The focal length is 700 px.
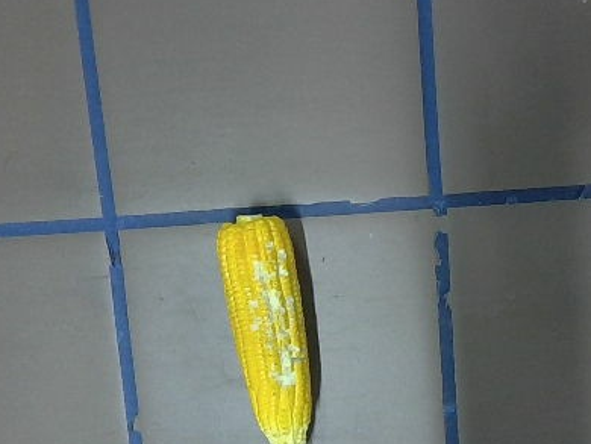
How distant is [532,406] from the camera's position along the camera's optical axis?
507 millimetres

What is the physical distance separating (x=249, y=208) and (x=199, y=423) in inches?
6.76

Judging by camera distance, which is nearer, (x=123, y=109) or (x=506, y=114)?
(x=506, y=114)

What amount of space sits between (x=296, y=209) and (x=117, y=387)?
7.69 inches

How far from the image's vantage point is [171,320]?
54.0cm

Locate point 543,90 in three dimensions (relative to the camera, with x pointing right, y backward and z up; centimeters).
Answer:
(17.4, -48.2, 9.3)

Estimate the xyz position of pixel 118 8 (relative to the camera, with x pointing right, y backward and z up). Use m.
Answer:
(-0.123, -0.518, 0.151)

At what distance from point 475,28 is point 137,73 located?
0.242 metres

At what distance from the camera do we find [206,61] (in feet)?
1.685

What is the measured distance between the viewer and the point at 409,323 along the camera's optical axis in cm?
51.4

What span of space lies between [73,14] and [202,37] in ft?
0.305

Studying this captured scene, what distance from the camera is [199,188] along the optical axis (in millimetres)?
525

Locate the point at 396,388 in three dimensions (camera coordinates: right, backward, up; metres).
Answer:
(0.076, -0.521, -0.126)

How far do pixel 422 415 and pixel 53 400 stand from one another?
28.3 cm

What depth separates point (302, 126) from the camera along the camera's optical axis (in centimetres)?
50.9

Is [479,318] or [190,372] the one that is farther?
[190,372]

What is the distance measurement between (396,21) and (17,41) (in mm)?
271

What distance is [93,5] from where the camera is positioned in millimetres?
520

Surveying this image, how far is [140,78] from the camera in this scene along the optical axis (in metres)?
0.522

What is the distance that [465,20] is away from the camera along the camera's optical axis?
484 millimetres

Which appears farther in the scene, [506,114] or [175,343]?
[175,343]
